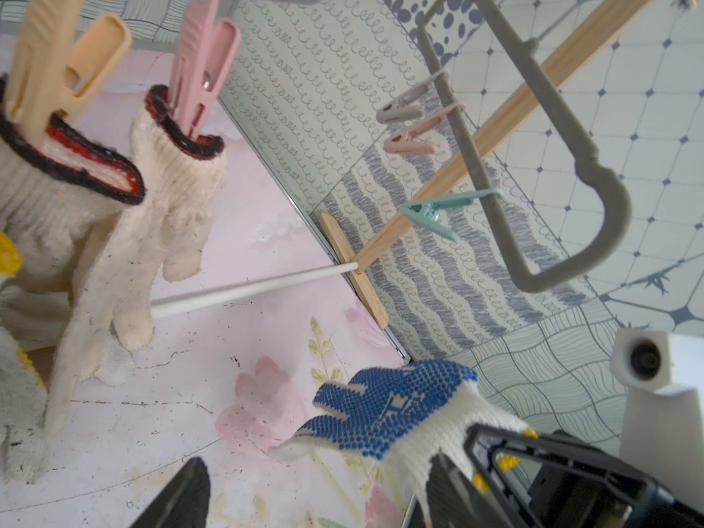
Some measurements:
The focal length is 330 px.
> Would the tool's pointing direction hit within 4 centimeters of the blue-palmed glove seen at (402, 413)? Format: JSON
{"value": false}
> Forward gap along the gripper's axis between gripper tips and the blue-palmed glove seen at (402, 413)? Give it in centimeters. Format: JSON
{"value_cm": 9}
